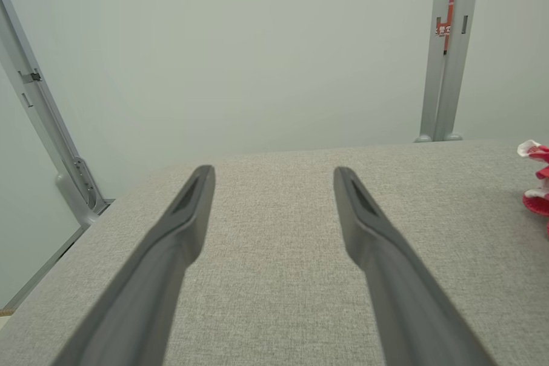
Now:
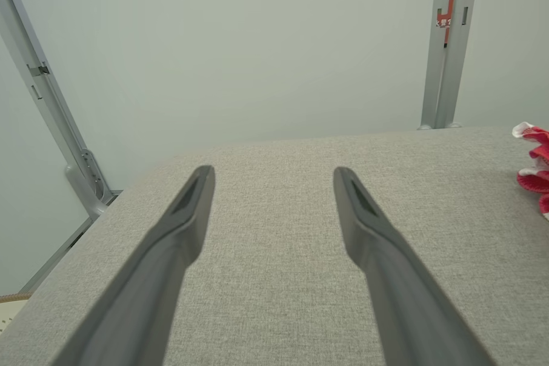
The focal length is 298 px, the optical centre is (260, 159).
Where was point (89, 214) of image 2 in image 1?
[80, 224]
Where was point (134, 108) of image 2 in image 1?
[128, 116]
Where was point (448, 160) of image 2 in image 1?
[449, 178]
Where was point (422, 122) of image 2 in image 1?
[421, 133]
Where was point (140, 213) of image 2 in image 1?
[125, 231]
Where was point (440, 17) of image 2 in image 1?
[439, 25]
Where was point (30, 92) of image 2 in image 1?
[20, 100]
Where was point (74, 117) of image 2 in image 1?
[67, 124]
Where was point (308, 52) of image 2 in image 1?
[304, 60]
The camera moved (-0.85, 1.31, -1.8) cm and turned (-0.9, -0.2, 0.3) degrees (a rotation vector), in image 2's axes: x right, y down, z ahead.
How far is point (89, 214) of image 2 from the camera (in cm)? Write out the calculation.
In image 1: (80, 224)
Lens distortion: small
Corrected for the turn = (80, 224) rotated by (0.9, 0.2, -0.3) degrees = (82, 220)
Parallax in x = 82 - 89 = -7 px, too small to triangulate
Depth ≈ 85.7 cm
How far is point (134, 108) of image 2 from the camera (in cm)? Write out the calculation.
In image 1: (128, 116)
Lens distortion: small
Corrected for the turn = (128, 116) rotated by (0.9, 0.2, -0.3) degrees = (129, 112)
Parallax in x = 129 - 134 = -5 px, too small to triangulate
Depth ≈ 82.5 cm
